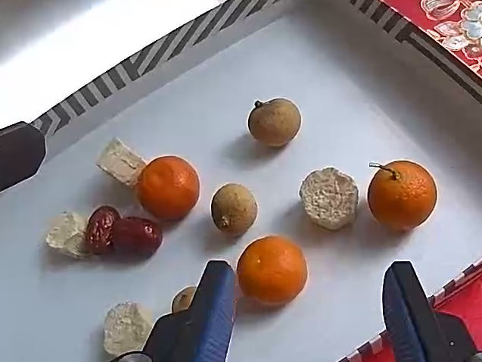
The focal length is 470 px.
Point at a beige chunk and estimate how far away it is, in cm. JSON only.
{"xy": [328, 195], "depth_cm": 22.1}
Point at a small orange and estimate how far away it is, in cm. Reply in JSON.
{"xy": [269, 270], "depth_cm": 19.9}
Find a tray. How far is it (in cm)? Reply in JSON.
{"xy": [374, 89], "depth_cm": 27.5}
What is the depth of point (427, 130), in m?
0.252
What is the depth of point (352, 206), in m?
0.216
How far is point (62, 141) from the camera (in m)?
0.290
